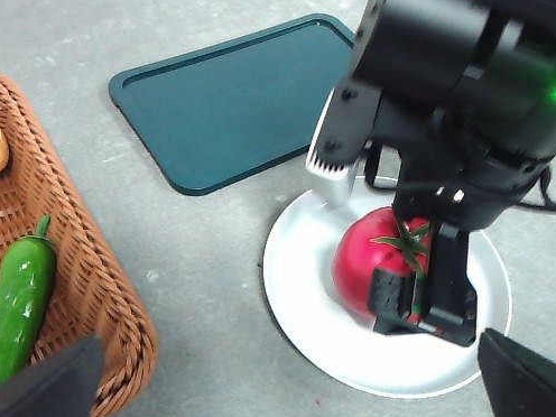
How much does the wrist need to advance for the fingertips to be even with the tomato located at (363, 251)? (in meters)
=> 0.204 m
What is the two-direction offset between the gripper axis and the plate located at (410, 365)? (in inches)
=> 3.2 in right / 5.7 in down
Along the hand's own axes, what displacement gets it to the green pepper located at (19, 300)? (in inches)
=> 6.6 in left / 3.3 in down / 6.7 in forward
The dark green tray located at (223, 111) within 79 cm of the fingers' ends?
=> Yes
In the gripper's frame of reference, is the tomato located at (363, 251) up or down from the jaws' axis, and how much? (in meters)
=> 0.064 m down
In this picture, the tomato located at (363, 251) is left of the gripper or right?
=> Right
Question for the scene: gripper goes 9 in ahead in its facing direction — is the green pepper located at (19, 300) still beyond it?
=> No
